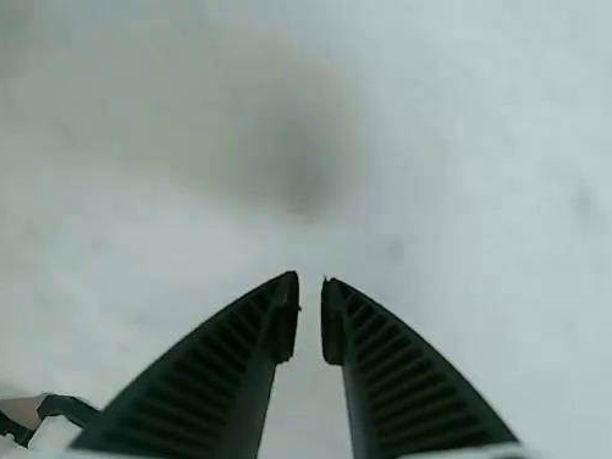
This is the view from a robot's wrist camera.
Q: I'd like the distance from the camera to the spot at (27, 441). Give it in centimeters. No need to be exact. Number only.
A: 26
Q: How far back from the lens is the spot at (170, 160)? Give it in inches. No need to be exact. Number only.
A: 6
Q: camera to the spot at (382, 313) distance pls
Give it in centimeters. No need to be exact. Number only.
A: 12
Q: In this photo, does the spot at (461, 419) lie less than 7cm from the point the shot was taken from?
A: no
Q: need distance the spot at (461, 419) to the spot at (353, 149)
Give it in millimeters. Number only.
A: 69
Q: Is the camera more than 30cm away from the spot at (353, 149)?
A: no
